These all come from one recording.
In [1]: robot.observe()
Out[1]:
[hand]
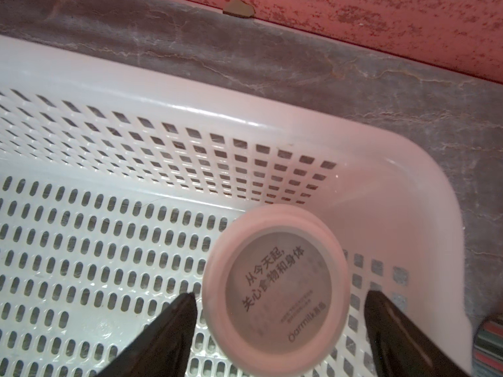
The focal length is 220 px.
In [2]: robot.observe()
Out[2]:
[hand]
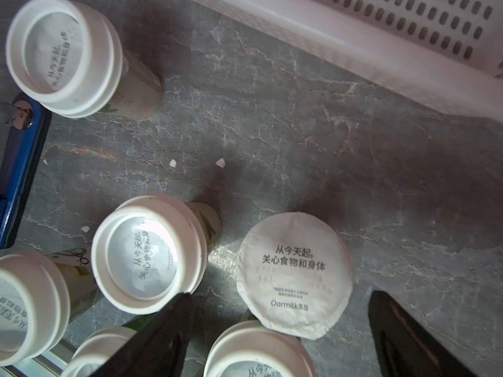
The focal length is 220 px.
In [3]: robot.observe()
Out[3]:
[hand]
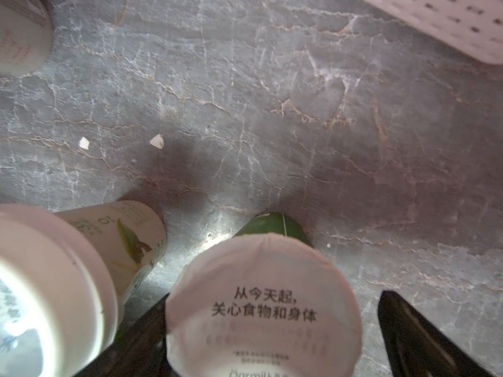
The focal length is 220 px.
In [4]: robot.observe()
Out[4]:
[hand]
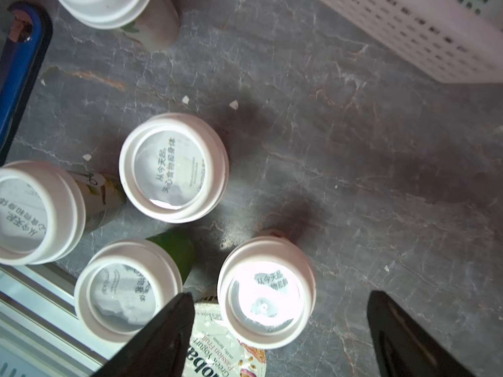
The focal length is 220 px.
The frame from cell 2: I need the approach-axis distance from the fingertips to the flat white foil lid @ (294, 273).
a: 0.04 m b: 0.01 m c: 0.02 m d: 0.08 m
a
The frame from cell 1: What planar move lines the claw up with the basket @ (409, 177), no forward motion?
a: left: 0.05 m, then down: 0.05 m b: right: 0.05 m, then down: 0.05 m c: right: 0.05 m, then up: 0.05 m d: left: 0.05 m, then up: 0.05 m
c
